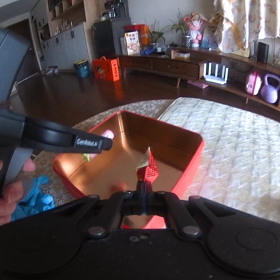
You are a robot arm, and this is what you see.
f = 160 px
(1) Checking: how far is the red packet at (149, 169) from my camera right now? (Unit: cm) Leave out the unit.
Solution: 13.9
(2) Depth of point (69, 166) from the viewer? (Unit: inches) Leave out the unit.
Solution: 10.5
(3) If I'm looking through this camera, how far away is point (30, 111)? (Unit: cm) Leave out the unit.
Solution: 185.9
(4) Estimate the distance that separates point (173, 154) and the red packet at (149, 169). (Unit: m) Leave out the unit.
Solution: 0.161
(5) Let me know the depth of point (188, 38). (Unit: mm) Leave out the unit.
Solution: 1395
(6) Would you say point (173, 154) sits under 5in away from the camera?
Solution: no
